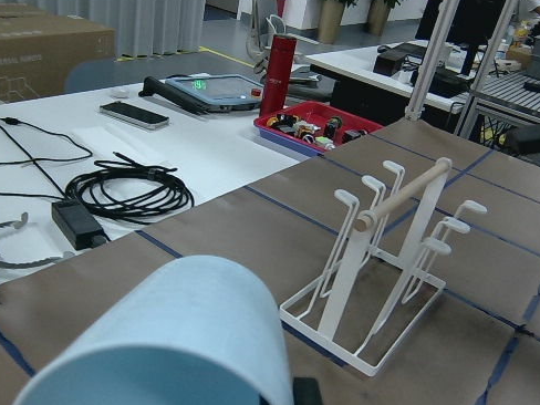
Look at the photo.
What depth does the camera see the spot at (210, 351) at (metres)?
0.114 metres
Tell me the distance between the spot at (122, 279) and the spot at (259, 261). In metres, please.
0.186 metres
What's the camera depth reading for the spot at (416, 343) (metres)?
0.617 metres
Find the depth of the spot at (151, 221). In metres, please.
0.871 metres
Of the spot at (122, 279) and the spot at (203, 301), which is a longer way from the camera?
the spot at (122, 279)
